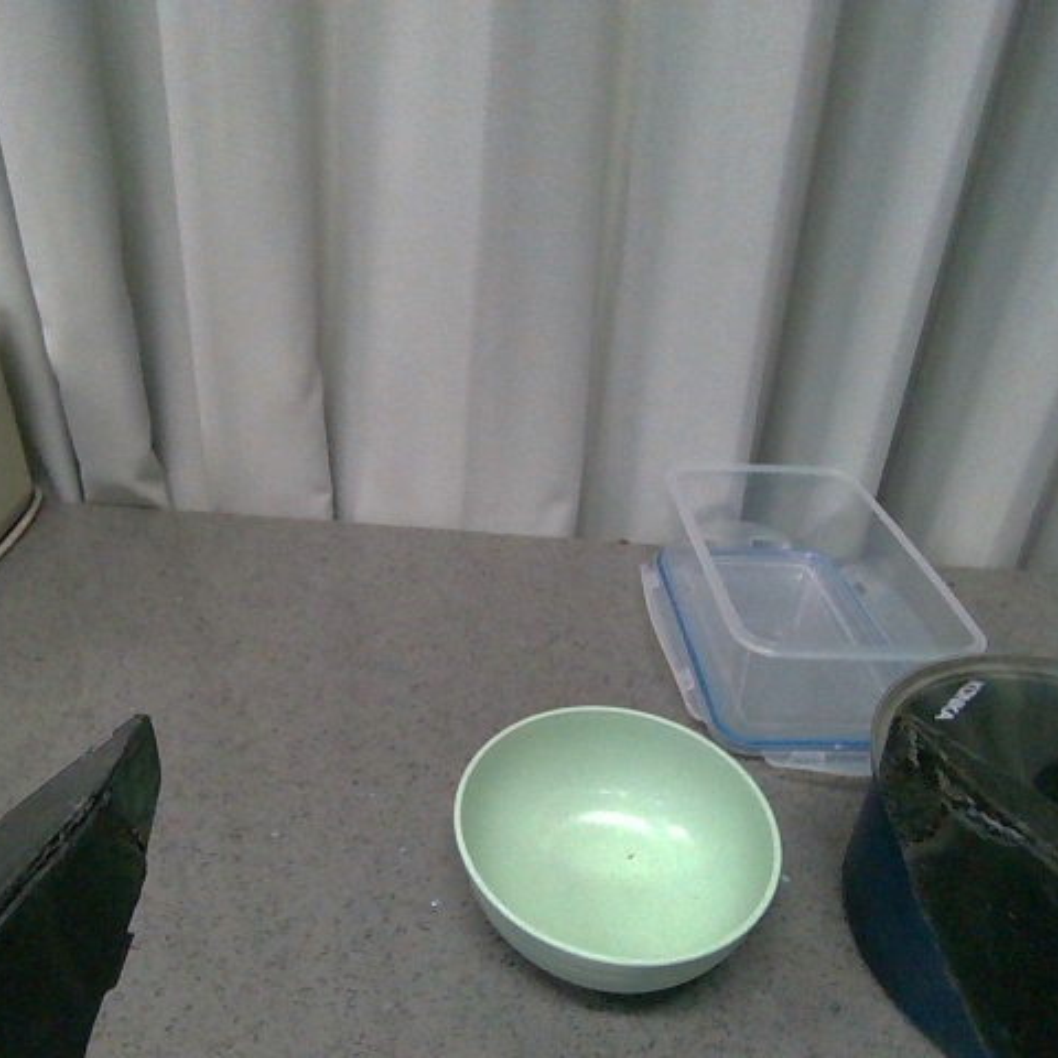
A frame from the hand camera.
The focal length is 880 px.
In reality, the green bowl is 5.3 inches wide.
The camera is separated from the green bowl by 16.4 inches.
